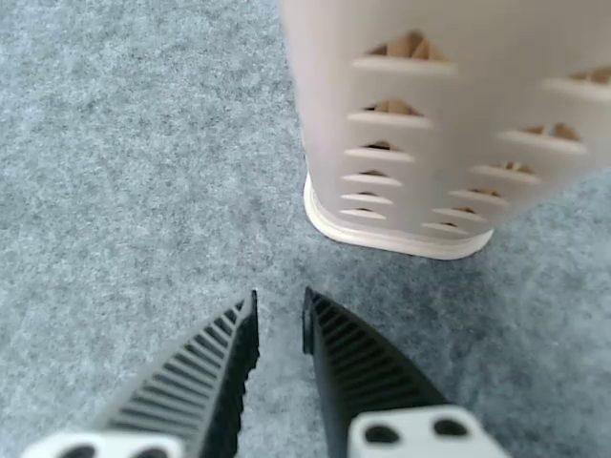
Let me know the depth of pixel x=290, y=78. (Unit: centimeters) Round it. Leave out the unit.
16
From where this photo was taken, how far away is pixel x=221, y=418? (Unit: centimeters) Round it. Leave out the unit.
8
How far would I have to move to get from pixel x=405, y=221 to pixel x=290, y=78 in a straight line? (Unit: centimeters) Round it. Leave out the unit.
7
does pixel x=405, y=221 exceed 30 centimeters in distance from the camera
no
